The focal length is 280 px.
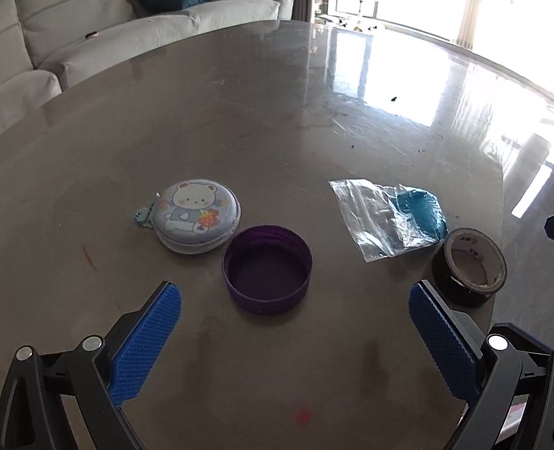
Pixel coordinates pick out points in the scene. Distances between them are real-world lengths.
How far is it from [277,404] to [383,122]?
0.267 m

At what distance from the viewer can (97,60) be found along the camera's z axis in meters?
0.785

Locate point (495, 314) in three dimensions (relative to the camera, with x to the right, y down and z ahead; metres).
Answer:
(0.133, 0.058, 0.128)

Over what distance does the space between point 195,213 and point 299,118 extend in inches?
6.12

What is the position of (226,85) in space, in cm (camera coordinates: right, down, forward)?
(-6.6, -17.5, 32.0)

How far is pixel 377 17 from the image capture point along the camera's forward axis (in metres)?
2.862

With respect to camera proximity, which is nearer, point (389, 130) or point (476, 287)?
point (476, 287)

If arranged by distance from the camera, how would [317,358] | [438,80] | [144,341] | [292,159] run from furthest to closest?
1. [438,80]
2. [292,159]
3. [317,358]
4. [144,341]

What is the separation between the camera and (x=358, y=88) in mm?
320

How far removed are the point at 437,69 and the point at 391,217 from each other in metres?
0.491

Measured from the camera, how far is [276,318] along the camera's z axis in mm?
137

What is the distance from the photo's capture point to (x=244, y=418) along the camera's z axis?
10.3 cm

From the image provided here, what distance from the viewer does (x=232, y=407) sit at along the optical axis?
107 mm

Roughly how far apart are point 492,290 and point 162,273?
0.621 ft

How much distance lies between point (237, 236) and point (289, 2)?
2100mm

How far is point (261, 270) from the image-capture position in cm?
14.9

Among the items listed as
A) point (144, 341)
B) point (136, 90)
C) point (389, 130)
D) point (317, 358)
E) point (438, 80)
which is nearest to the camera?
point (144, 341)

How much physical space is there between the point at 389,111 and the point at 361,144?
0.091 metres

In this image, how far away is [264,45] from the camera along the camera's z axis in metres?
0.459

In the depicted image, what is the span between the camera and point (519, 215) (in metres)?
0.180

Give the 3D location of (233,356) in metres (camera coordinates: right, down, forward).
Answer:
(-0.021, 0.063, 0.123)

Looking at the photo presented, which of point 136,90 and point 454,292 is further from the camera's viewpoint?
point 136,90

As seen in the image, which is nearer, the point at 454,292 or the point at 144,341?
the point at 144,341
